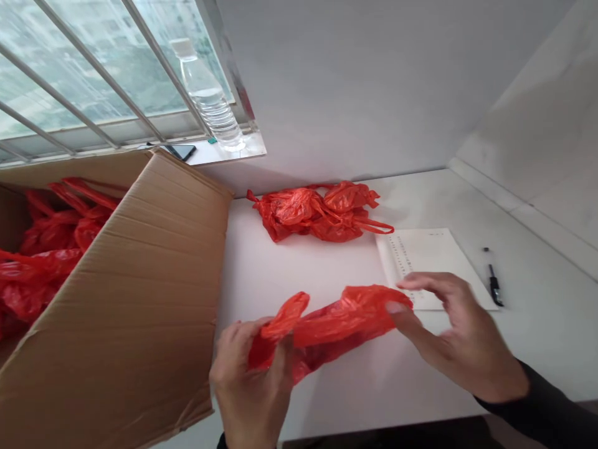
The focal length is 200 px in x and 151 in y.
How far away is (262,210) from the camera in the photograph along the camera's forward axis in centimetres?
45.7

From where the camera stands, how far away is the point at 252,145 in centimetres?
49.3

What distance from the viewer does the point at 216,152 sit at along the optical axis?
48.5 centimetres

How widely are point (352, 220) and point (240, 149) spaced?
1.182ft

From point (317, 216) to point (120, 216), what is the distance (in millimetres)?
335

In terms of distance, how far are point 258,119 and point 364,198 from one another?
1.035 ft

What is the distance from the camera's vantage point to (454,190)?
0.549 metres

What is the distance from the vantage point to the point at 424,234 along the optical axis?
44.8 centimetres

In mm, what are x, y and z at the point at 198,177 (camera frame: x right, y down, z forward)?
(-221, -136, 426)

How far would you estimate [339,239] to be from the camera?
1.446 ft

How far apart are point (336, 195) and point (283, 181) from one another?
0.617 feet

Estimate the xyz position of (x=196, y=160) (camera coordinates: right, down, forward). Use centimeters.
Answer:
(-24.5, -20.3, 46.5)

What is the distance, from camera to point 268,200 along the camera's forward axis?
509 millimetres

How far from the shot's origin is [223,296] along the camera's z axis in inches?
15.99

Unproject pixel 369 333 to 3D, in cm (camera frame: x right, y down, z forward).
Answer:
(11.3, 23.2, 31.8)

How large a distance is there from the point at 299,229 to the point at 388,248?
203mm

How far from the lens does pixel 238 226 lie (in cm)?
52.9

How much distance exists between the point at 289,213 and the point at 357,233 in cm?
16.3
